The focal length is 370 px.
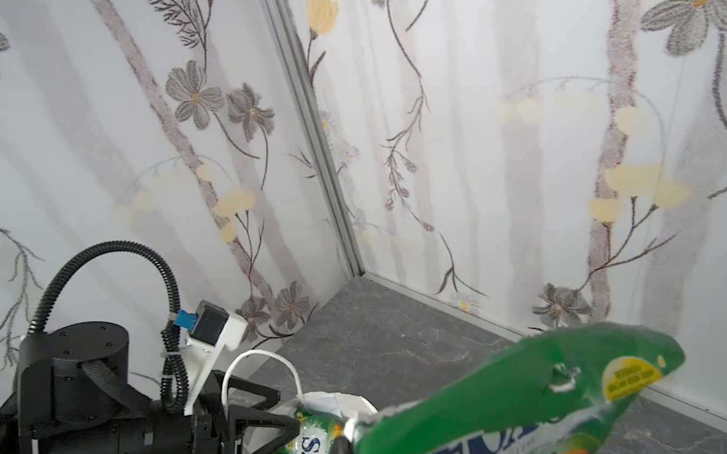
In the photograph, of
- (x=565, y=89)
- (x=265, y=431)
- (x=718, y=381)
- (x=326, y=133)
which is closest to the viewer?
(x=265, y=431)

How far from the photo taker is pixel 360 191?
84.7 cm

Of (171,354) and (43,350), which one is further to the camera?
(171,354)

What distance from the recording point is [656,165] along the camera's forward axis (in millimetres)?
461

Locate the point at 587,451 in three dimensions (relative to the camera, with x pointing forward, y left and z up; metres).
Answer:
(0.112, -0.068, -0.064)

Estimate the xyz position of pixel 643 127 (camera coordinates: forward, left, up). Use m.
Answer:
(0.451, -0.328, 0.108)

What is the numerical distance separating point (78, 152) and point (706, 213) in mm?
836

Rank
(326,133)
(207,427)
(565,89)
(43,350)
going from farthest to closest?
1. (326,133)
2. (565,89)
3. (207,427)
4. (43,350)

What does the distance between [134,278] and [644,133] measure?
30.38 inches

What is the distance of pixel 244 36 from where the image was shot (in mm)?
684

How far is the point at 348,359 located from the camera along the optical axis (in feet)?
2.49

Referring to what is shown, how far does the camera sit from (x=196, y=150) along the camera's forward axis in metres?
0.66

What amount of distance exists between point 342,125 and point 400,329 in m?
0.42

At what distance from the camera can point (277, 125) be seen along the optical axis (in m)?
0.77

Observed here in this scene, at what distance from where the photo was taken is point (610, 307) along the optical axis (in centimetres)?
58.8

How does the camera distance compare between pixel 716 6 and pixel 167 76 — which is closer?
pixel 716 6

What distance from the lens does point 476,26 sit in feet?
1.69

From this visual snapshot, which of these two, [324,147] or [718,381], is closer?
[718,381]

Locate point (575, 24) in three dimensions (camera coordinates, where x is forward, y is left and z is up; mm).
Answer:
(446, -242, 217)

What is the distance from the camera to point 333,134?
0.81m

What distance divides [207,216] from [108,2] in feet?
1.09

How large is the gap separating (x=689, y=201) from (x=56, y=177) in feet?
2.75

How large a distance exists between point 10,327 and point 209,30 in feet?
1.74
